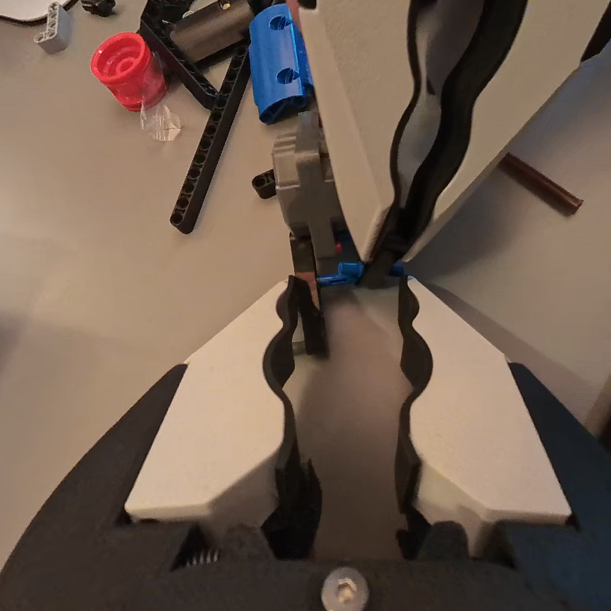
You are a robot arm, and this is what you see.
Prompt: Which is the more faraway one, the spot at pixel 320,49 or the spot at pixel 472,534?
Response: The spot at pixel 320,49

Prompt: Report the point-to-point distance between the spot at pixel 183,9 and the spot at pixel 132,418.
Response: About 241mm

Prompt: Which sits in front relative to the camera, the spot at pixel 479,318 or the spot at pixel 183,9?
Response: The spot at pixel 479,318

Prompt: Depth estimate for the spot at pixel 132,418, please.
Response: About 82mm

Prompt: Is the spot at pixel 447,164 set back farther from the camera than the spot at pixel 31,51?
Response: No

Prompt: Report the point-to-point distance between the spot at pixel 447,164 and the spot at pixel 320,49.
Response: About 41mm

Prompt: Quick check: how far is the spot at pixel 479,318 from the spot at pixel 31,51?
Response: About 315mm

